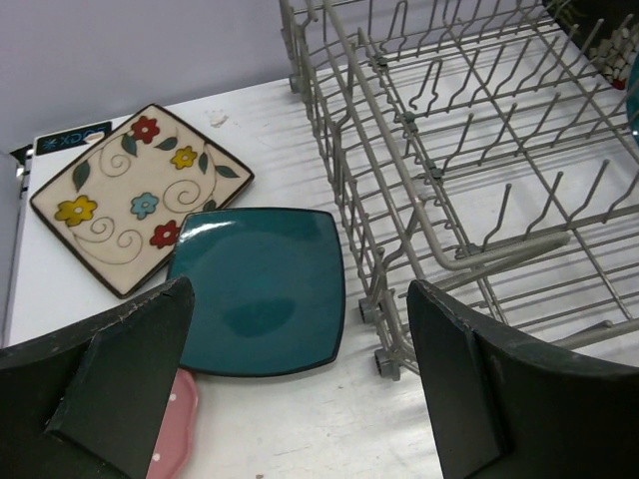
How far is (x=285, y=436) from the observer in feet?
1.17

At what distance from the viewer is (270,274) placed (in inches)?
16.47

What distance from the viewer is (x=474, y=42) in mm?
541

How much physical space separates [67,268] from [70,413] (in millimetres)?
445

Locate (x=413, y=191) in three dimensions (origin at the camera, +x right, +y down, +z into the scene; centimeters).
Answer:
(5.3, -2.7, 20.3)

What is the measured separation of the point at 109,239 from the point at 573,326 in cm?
51.1

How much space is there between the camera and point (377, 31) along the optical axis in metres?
0.53

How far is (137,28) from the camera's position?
463mm

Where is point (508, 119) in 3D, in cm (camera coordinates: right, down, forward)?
(22.3, -14.1, 44.1)

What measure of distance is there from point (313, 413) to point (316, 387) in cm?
2.3

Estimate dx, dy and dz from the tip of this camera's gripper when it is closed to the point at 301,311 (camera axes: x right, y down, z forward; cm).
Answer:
(-0.6, 5.2, 24.7)

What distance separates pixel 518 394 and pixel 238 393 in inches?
13.77

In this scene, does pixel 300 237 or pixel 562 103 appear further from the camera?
pixel 562 103

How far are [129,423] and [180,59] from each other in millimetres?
519

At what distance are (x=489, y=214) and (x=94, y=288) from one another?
0.45m

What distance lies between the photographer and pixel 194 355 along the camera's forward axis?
0.37 metres

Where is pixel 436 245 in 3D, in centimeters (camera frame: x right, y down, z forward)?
(5.7, 0.1, 17.9)

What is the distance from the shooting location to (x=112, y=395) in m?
0.09

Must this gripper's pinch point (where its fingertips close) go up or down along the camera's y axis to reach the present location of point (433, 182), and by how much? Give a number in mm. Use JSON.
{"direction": "up", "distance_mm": 85}

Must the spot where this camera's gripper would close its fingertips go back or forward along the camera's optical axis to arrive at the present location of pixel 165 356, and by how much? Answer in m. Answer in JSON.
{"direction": "back", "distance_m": 0.027}

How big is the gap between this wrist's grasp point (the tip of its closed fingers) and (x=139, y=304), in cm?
5.8

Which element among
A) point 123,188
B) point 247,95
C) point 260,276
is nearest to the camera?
point 260,276

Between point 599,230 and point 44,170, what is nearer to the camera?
point 599,230

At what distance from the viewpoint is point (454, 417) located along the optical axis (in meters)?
0.10

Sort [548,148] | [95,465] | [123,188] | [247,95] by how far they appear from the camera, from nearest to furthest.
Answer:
[95,465]
[548,148]
[123,188]
[247,95]

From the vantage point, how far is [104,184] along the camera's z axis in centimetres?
50.1
